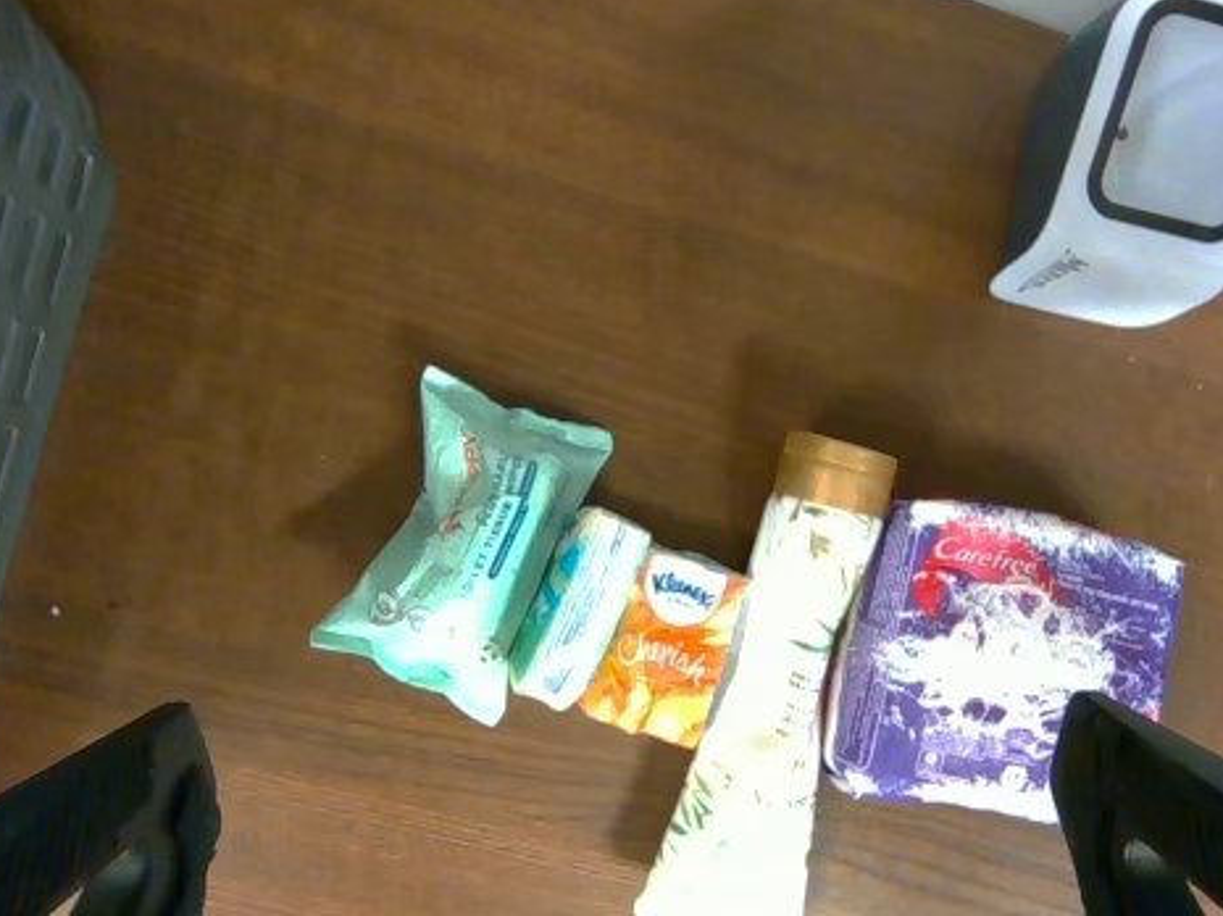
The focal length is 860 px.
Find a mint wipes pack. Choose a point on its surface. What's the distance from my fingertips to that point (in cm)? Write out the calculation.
Where the fingertips would meet: at (631, 746), depth ≈ 9.5 cm
Mint wipes pack: at (430, 614), depth ≈ 31.9 cm
Forward = object depth - fingertip depth = 31.9 - 9.5 = 22.4 cm
Right of the fingertips ≈ -7.8 cm
Down from the fingertips ≈ 3.0 cm
Total distance = √(forward² + right² + down²) = √(22.4² + (-7.8)² + 3.0²) = 23.9 cm
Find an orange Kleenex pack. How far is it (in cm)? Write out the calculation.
Pixel: (650, 693)
Opposite edges: (637, 731), (695, 556)
Apparent span = √((695 - 637)² + (731 - 556)²) = 184 px
Real span ≈ 7.4 cm
Distance from the camera = focal length · real span / apparent span = 860 · 7.4 / 184 = 34.6 cm
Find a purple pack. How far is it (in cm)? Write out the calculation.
Pixel: (1019, 609)
Opposite edges: (846, 638), (1162, 689)
Apparent span = √((1162 - 846)² + (689 - 638)²) = 320 px
Real span ≈ 13.1 cm
Distance from the camera = focal length · real span / apparent span = 860 · 13.1 / 320 = 35.2 cm
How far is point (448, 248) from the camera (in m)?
0.375
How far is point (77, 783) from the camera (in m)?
0.074
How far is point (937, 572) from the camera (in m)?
0.338
